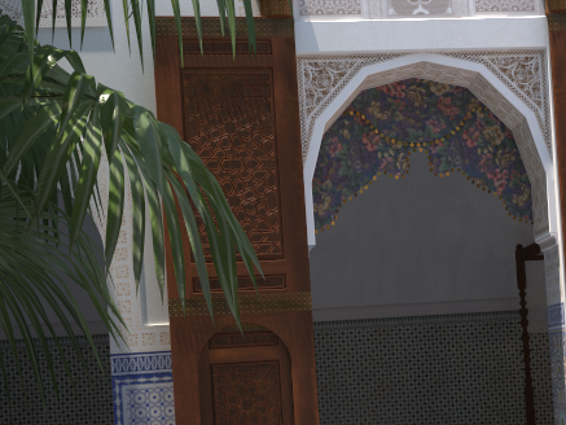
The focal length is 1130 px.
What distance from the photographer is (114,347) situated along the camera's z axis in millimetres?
4657

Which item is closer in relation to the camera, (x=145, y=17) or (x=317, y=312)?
(x=145, y=17)

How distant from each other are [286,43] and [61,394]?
3464 millimetres

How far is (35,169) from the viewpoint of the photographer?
4.55 metres

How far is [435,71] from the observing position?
5013 mm

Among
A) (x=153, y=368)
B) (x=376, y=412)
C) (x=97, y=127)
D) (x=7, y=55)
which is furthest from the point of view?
(x=376, y=412)

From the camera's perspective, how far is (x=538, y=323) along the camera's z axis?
288 inches

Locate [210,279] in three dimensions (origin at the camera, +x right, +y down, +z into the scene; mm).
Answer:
(-287, 271, 4608)

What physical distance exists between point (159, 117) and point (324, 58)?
0.74m

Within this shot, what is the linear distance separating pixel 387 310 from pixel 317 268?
54cm

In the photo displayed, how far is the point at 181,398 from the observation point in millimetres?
4520

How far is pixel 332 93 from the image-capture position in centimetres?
485

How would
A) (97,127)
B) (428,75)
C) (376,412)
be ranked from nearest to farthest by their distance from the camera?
(97,127), (428,75), (376,412)

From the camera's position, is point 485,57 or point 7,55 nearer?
point 7,55

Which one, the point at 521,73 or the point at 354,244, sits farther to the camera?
the point at 354,244

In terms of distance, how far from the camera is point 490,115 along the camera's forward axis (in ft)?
16.9

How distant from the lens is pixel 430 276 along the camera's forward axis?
7.53 meters

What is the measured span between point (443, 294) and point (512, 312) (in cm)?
48

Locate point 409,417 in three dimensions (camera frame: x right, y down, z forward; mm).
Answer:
(836, 1356, 7389)

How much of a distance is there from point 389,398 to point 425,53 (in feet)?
10.3

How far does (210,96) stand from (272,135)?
0.95 ft

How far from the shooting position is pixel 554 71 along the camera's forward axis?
189 inches

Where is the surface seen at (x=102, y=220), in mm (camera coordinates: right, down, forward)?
(-722, 43, 4734)
